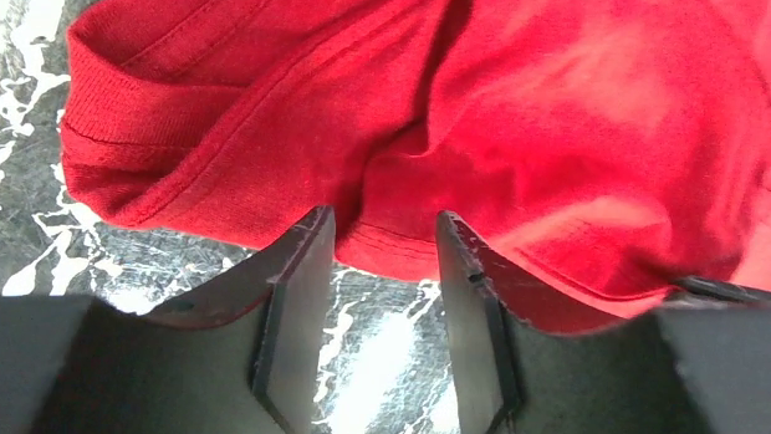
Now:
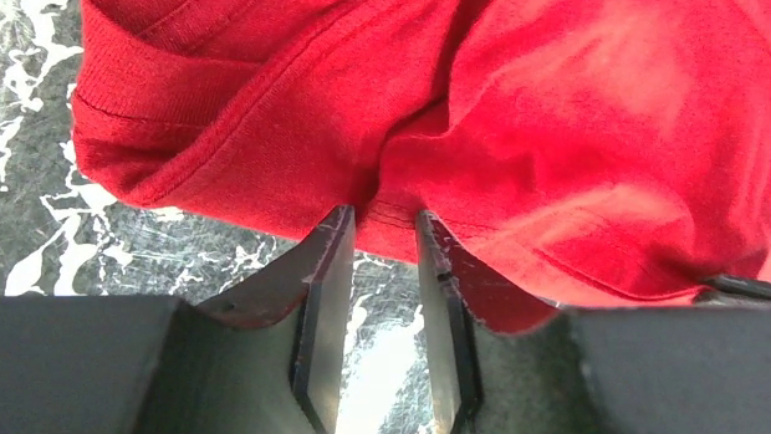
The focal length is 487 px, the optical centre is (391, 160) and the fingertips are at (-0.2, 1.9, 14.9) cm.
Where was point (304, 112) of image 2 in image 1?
[286, 134]
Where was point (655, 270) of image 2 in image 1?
[631, 271]
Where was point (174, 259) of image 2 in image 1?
[163, 271]
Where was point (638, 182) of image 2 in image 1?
[618, 189]
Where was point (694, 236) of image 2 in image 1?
[671, 240]
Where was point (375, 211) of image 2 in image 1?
[358, 231]
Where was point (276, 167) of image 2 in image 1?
[259, 187]
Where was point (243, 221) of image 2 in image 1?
[227, 238]
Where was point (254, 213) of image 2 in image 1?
[238, 230]
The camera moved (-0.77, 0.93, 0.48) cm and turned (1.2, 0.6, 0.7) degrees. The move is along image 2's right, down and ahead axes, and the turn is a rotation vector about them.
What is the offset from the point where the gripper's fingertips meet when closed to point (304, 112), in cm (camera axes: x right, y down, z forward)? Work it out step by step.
Match in image 1: (286, 134)
Lens distortion: small
Without the rotation = (286, 134) rotated by (-1.2, -0.6, -0.7) degrees = (280, 145)
Shift in y = 145 - 112 = 33 px
Pixels from centre = 145 - 160 = -15 px
Depth = (focal length · move down - pixels from centre · move ahead) / shift = (487 · 0.93 - (-15) · 0.48) / 33 = (452.91 - (-7.2)) / 33 = 460.11 / 33 = 13.9 cm
Right of the camera = (x - centre x) · depth / focal length = (304 - 391) · 13.9 / 487 = -2.5 cm
Down from the camera = (y - centre y) · depth / focal length = (112 - 160) · 13.9 / 487 = -1.4 cm
From the fingertips = (right, down, depth) - fingertips = (-2.5, -1.4, 13.9) - (-0.2, 1.9, 14.9) = (-2.3, -3.3, -1.0) cm
Is that point where the fingertips would close? no
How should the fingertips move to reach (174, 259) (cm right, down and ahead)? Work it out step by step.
Match in image 1: (163, 271)
Lens distortion: small
Without the rotation = (163, 271) rotated by (-1.2, -0.6, -0.7) degrees = (157, 285)
Shift in y = 285 - 259 = 26 px
Pixels from centre = 285 - 160 = 125 px
Depth = (focal length · move down - pixels from centre · move ahead) / shift = (487 · 0.93 - 125 · 0.48) / 26 = (452.91 - 60) / 26 = 392.91 / 26 = 15.1 cm
Right of the camera = (x - centre x) · depth / focal length = (174 - 391) · 15.1 / 487 = -6.7 cm
Down from the camera = (y - centre y) · depth / focal length = (259 - 160) · 15.1 / 487 = 3.1 cm
From the fingertips = (right, down, depth) - fingertips = (-6.7, 3.1, 15.1) - (-0.2, 1.9, 14.9) = (-6.5, 1.2, 0.2) cm
Is that point where the fingertips would close? no
